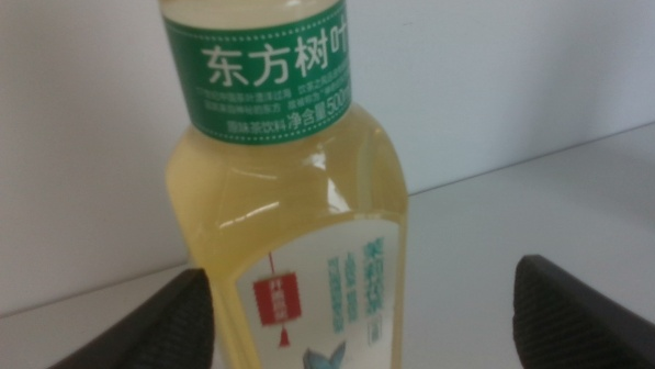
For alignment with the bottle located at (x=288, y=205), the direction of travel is left.
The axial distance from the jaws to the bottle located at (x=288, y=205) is 13.3 cm.
